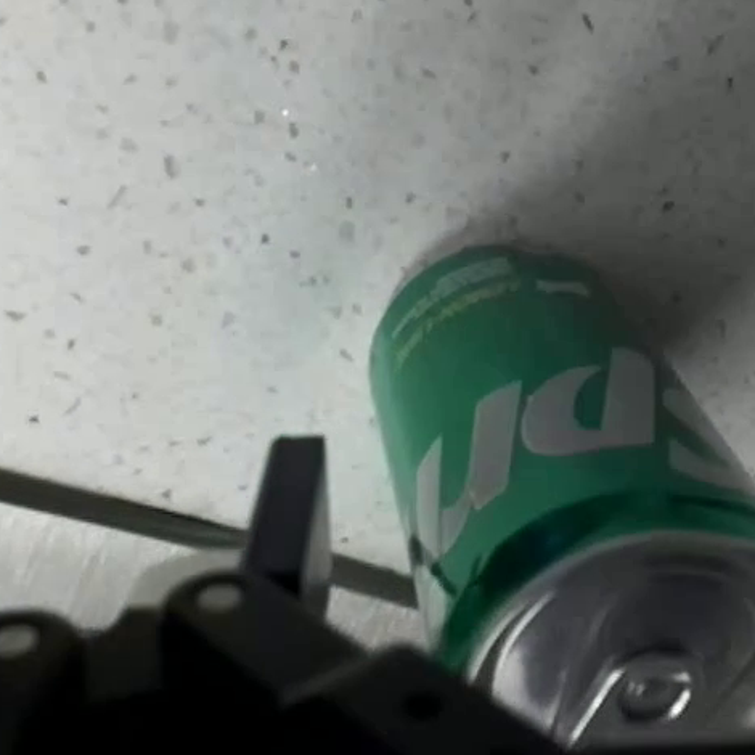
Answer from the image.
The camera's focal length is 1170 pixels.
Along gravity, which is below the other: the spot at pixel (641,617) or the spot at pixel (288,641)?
spot at pixel (641,617)
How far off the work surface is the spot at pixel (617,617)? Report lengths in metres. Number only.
0.099
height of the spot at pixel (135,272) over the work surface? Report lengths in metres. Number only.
0.000
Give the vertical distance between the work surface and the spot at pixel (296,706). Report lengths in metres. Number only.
0.152
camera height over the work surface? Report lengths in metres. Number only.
0.225
